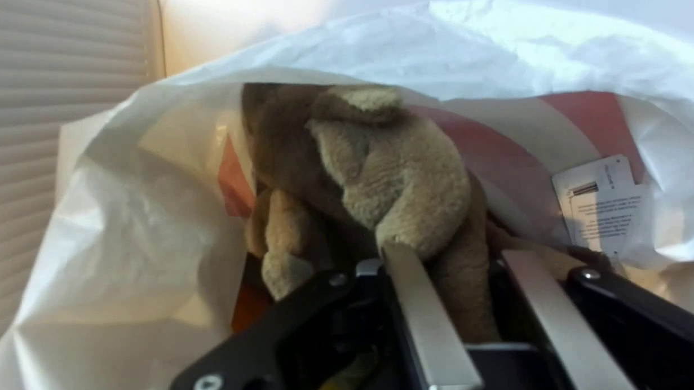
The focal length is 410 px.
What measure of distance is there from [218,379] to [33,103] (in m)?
0.139

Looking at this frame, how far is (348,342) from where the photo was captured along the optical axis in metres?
0.117

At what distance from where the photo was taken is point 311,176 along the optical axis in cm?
14.3

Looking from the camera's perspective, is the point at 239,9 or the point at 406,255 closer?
the point at 406,255

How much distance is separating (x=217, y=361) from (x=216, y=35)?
18.7 centimetres

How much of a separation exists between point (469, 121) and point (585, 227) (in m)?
0.076

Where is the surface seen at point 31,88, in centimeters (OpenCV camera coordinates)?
(-11.7, -4.0, 15.5)

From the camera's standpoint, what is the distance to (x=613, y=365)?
0.077m

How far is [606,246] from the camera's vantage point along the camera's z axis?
0.199 m

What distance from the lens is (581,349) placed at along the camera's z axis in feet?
0.272

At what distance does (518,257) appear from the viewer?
0.118m

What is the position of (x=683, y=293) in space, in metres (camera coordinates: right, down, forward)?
(0.150, 0.044, 0.184)

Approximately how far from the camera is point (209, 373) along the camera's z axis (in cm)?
8.0

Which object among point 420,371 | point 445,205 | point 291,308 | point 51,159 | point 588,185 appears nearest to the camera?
point 420,371

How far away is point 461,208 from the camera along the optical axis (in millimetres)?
124

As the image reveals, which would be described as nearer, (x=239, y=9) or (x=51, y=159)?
(x=51, y=159)

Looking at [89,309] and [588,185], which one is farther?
[588,185]

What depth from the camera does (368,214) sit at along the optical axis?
0.129 meters

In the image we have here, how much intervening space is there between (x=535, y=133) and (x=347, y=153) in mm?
111

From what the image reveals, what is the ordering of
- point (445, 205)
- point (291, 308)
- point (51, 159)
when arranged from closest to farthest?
point (291, 308) < point (445, 205) < point (51, 159)

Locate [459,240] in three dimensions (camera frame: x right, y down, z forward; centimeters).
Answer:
(3.5, 1.4, 13.0)

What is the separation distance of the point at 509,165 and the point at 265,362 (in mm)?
159

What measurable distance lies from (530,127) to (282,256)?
13.3 centimetres
